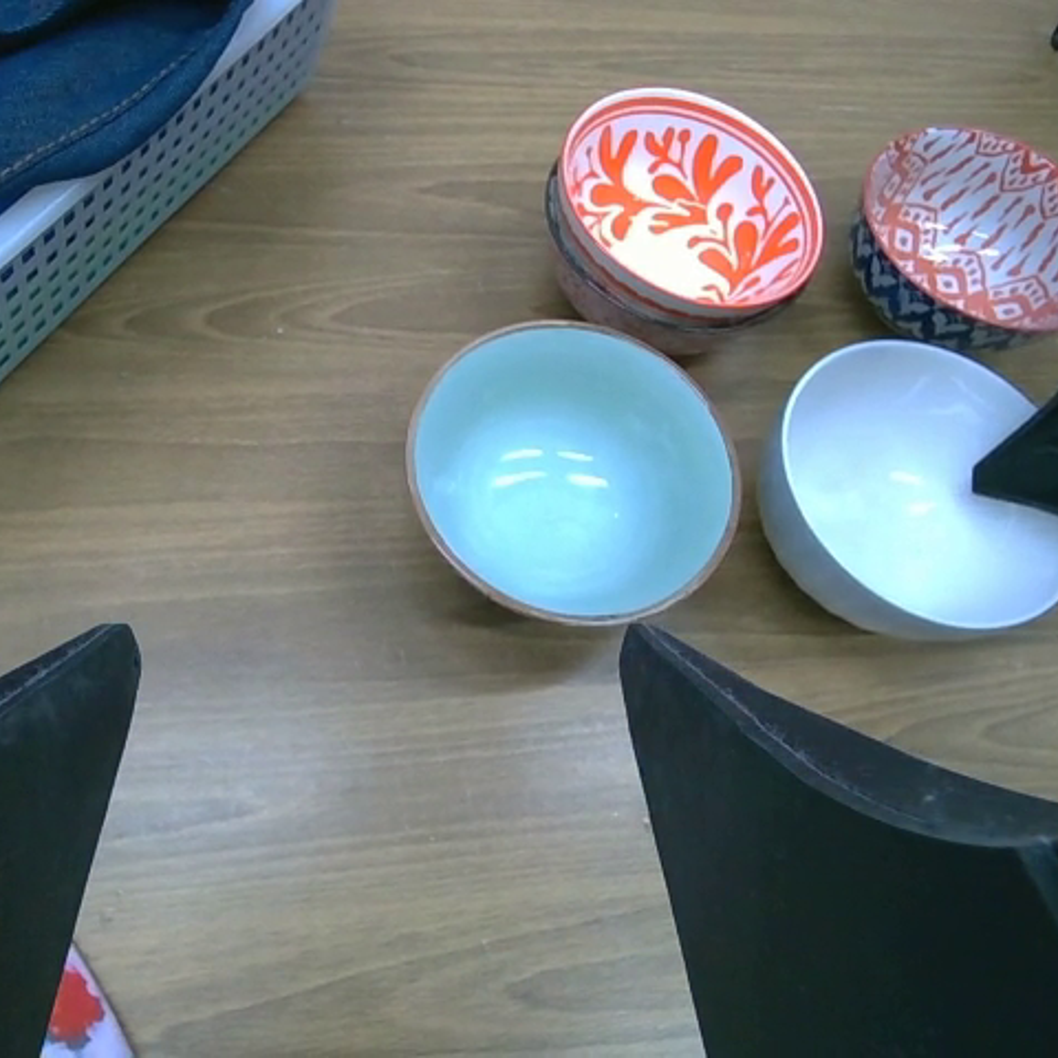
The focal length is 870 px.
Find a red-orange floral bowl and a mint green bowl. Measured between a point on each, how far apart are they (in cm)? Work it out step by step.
Red-orange floral bowl: at (688, 203), depth ≈ 39.6 cm
Mint green bowl: at (571, 463), depth ≈ 34.4 cm
Gap in the image plane ≈ 14.0 cm
Depth gap = 39.6 − 34.4 = 5.2 cm
Distance = √(gap in the image plane² + depth gap²) = √(14.0² + 5.2²) = 14.9 cm
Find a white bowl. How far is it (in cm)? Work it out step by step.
Pixel: (876, 519)
Edges: (846, 347), (970, 636)
Span in the image = √((970 − 846)² + (636 − 347)²) = 314 px
Physical span ≈ 11.8 cm
Distance from the camera = focal length × physical span / span in the image = 870 × 11.8 / 314 = 32.7 cm
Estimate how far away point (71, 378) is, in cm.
36.9
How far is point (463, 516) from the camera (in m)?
0.328
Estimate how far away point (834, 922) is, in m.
0.076
